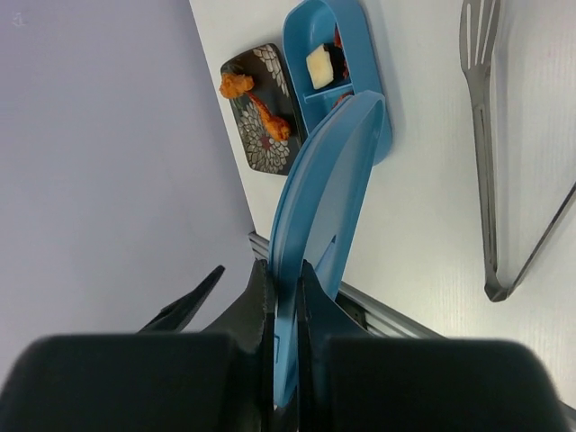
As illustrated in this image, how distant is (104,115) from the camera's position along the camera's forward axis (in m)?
0.660

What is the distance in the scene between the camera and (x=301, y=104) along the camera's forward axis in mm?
431

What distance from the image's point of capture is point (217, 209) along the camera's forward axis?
2.757ft

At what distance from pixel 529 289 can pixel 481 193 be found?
105 mm

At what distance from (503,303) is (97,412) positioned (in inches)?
16.14

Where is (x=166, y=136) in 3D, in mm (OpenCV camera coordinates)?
(-260, -174, 733)

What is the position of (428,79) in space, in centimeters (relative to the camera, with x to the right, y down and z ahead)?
(12.8, -13.0, 32.5)

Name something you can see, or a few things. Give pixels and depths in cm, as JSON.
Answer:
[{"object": "lunch box", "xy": [301, 27], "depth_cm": 40.7}]

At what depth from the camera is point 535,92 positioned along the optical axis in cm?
25.9

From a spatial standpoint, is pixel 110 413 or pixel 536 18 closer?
pixel 110 413

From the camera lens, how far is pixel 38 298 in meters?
0.672

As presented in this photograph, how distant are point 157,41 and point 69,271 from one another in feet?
1.582

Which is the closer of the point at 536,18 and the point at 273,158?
the point at 536,18

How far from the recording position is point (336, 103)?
0.418 metres

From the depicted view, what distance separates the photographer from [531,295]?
329mm

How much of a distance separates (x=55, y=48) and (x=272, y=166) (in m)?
0.420

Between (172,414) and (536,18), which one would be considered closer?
(172,414)

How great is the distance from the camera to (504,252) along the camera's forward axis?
1.093ft
